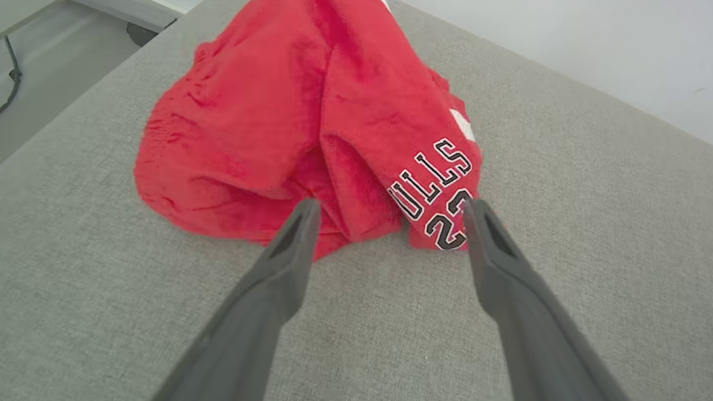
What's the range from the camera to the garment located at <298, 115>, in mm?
175 mm
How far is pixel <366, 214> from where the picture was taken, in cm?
19.0 cm
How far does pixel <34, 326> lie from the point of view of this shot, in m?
0.193 m
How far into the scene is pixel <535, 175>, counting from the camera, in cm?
27.8 cm
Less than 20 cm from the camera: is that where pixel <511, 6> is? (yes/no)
no
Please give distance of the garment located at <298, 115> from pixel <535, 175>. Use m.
0.200 m
